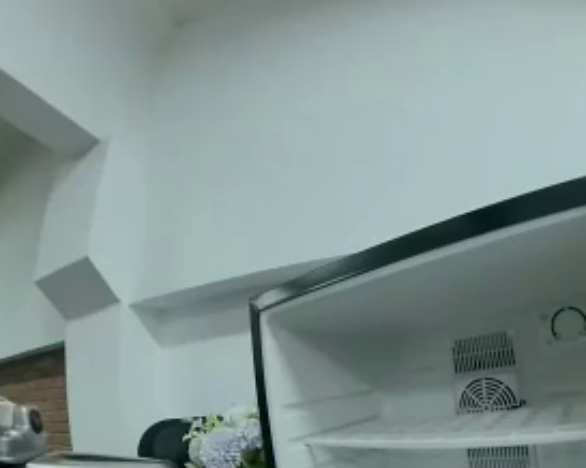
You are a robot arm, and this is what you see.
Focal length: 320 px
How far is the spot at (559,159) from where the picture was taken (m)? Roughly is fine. 0.73
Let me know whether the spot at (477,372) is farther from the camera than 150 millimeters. Yes.
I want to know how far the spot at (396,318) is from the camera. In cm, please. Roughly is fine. 37
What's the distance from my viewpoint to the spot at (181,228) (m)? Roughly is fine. 1.20
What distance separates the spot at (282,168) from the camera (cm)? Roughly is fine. 112
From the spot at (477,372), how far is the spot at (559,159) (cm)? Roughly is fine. 75
